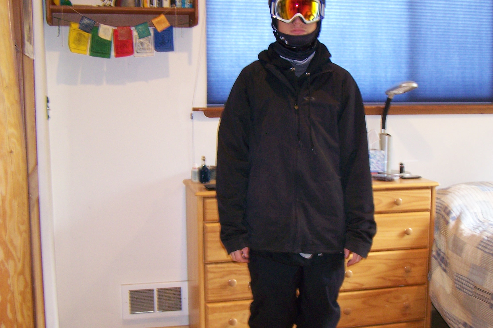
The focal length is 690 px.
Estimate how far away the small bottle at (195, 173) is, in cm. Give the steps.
Opposite edges: (194, 162), (195, 182)
Physical size ~ 10.3 cm
Apparent size = sqrt((195 - 194)**2 + (182 - 162)**2) = 20 px
Depth = focal length * physical size / apparent size = 690 * 10.3 / 20 = 355.4 cm
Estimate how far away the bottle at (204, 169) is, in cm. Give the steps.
Opposite edges: (204, 155), (204, 183)
Physical size ~ 14.3 cm
Apparent size = 183 - 155 = 28 px
Depth = focal length * physical size / apparent size = 690 * 14.3 / 28 = 352.4 cm
